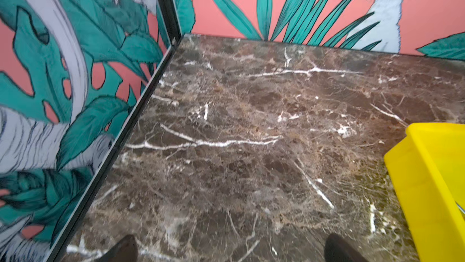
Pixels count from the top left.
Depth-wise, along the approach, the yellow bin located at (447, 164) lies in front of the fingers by 19.3 cm.
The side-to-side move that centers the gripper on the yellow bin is 35.0 cm to the right.
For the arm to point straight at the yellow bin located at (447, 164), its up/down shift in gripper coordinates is 8.8 cm down.
